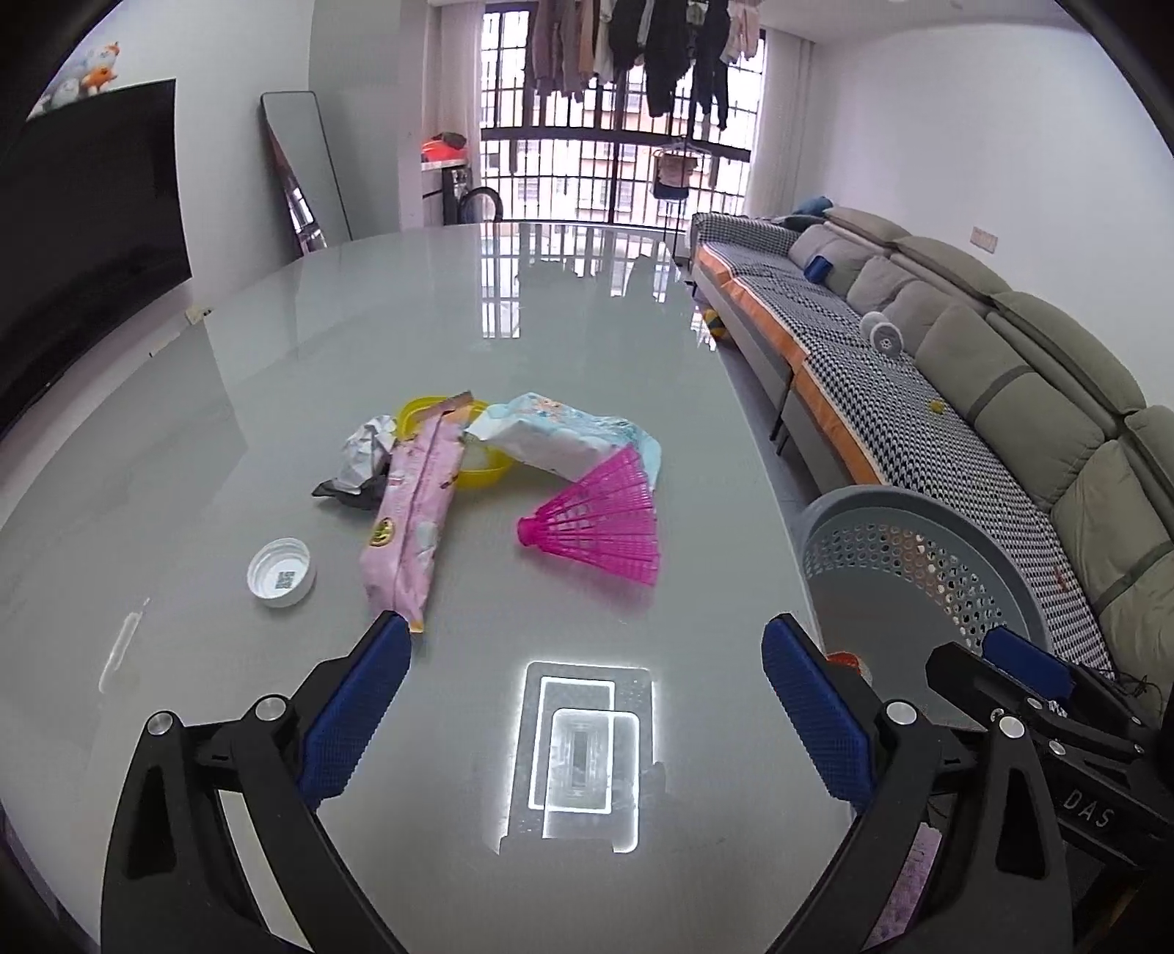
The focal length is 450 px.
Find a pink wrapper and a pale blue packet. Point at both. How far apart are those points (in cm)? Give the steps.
Pink wrapper: pixel (414, 512), depth ~ 19.3 cm
Pale blue packet: pixel (563, 439), depth ~ 23.0 cm
Difference across the image ~ 7.5 cm
Depth difference = 23.0 - 19.3 = 3.7 cm
Distance = sqrt(difference across the image**2 + depth difference**2) = sqrt(7.5**2 + 3.7**2) = 8.4 cm
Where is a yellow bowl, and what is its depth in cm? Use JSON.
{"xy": [478, 477], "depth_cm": 23.8}
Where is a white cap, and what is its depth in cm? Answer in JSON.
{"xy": [282, 572], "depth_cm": 20.1}
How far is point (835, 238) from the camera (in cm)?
188.8
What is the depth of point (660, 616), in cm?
20.1
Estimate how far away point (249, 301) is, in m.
0.57
